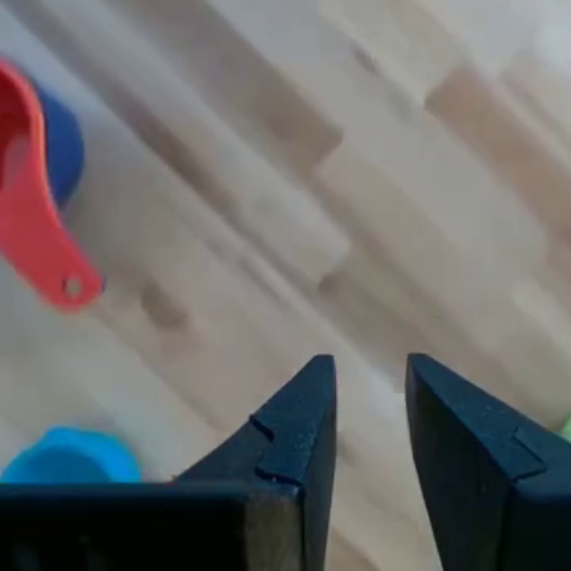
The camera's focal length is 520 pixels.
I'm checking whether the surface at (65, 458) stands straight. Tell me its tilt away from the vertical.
62°.
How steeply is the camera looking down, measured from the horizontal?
85°.
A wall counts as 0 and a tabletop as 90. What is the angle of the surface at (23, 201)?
79°.
